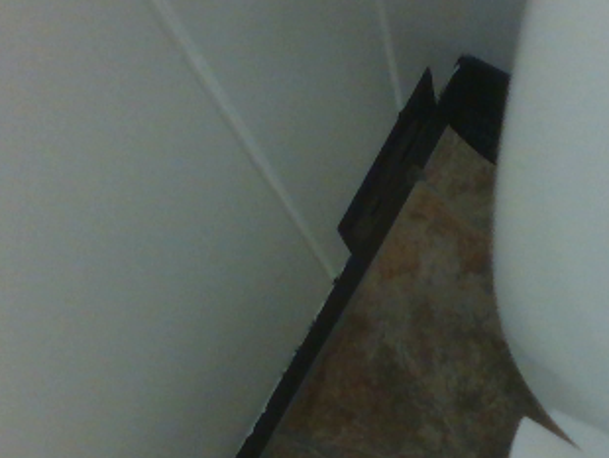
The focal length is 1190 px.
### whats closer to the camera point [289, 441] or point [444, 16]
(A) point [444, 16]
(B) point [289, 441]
A

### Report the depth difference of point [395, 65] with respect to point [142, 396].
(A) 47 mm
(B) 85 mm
B

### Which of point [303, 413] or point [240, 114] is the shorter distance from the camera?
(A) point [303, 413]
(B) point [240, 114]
B

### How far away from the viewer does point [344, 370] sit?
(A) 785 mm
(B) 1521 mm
A

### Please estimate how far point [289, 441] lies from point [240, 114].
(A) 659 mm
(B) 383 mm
B

